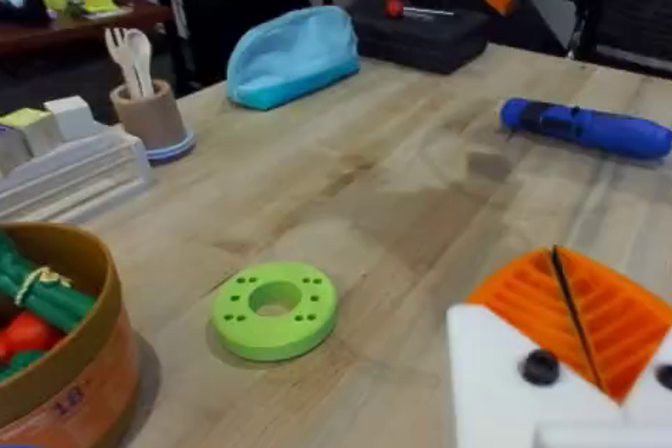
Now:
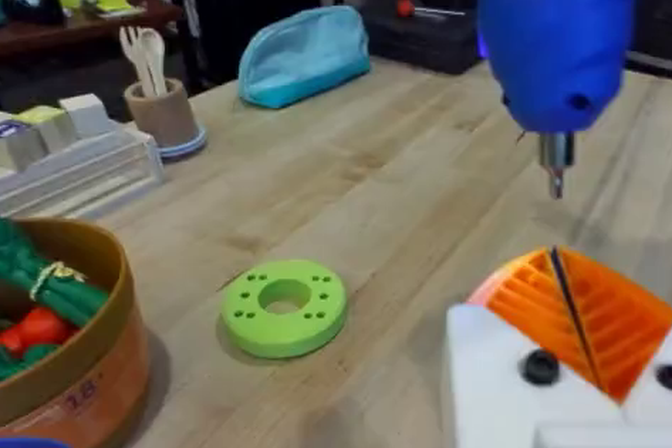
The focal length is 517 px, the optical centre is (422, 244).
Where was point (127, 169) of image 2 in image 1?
[114, 172]
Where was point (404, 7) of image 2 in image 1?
[393, 7]
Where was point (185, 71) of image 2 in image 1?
[173, 73]
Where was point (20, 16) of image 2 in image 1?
[4, 17]
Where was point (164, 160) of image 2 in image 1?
[152, 162]
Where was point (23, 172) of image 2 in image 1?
[7, 176]
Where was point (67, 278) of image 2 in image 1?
[53, 283]
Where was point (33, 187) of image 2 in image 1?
[18, 190]
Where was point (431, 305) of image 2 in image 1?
[423, 305]
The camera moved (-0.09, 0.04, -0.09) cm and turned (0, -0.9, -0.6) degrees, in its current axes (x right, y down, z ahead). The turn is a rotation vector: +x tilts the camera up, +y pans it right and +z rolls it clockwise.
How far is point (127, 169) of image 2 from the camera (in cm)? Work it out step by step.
Match in image 1: (114, 172)
Lens distortion: small
With the camera's turn undone = (114, 172) rotated by (0, 0.9, 0.6) degrees = (126, 170)
Parallax in x = 126 - 127 = -1 px, too small to triangulate
Depth by eye: about 50.3 cm
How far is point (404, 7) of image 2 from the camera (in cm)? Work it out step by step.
Match in image 1: (393, 7)
Lens distortion: small
With the camera's turn undone = (393, 7) rotated by (0, 0.9, 0.6) degrees = (404, 7)
Parallax in x = 404 - 404 = 0 px, too small to triangulate
Depth by eye: about 84.2 cm
